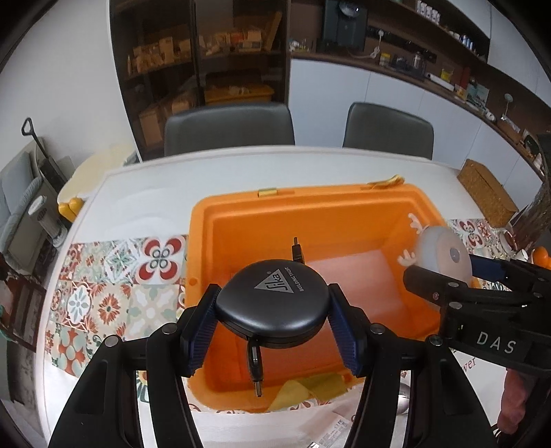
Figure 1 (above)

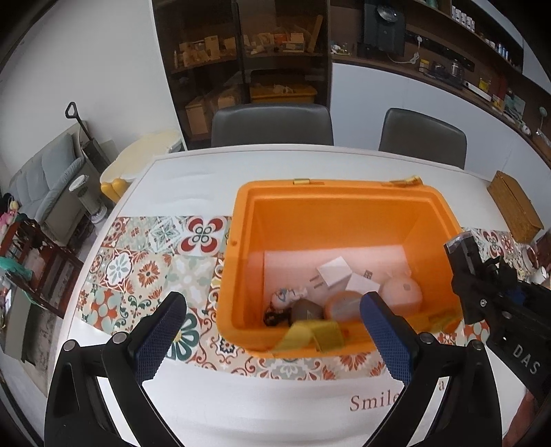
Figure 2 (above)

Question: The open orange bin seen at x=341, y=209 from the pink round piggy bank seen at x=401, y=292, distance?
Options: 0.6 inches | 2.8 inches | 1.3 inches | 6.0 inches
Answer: 6.0 inches

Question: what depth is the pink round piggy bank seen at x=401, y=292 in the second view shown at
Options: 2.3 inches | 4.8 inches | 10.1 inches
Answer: 10.1 inches

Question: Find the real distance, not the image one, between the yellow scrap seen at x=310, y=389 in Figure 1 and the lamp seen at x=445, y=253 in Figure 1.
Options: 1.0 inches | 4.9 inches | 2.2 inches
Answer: 4.9 inches

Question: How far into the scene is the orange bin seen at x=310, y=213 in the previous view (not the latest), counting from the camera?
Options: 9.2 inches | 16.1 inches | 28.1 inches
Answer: 9.2 inches

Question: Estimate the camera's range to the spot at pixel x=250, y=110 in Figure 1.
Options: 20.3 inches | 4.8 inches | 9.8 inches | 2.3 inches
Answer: 20.3 inches

